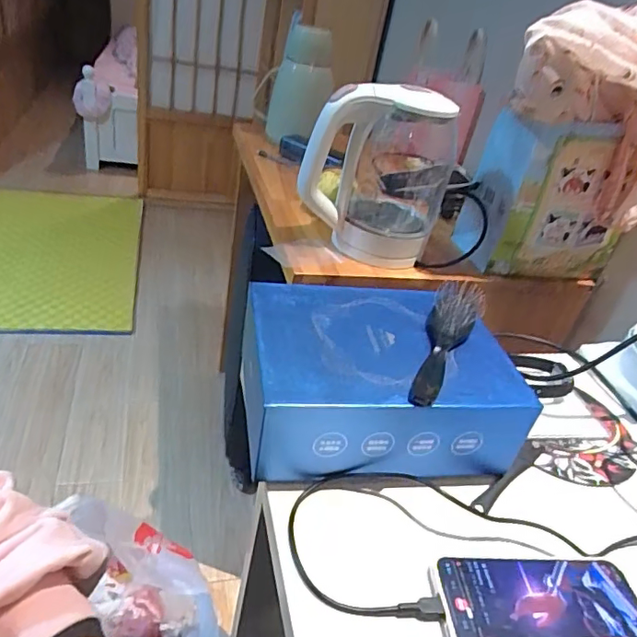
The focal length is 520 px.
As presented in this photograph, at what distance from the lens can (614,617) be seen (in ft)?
1.22

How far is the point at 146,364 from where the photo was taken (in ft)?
5.82

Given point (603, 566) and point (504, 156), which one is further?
point (504, 156)

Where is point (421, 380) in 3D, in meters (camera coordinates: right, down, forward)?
(0.081, 0.049, 0.413)

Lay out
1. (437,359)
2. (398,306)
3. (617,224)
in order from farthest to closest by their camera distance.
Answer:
(617,224) > (398,306) > (437,359)

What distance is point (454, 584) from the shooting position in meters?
0.37

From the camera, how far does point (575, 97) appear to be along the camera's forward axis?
0.64 meters

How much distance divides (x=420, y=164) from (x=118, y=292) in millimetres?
1275

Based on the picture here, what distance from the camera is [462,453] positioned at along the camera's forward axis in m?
0.44

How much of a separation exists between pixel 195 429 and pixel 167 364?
0.32 metres

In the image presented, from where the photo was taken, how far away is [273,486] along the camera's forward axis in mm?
419

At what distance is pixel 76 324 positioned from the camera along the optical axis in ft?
5.98

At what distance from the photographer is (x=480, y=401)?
414 millimetres

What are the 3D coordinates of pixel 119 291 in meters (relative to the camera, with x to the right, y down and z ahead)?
(-0.746, -0.102, 1.962)

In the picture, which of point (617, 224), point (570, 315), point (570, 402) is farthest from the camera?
point (570, 315)

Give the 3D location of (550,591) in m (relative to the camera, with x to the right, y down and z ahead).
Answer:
(0.168, 0.197, 0.379)

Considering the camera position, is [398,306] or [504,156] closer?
[398,306]

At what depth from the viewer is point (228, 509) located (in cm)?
132.7

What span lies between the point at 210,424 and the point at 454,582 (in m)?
1.25

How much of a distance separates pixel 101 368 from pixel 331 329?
1.48 meters

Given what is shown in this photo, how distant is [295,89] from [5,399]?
1212 millimetres

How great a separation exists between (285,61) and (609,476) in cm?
102.2

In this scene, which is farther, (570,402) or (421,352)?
(570,402)
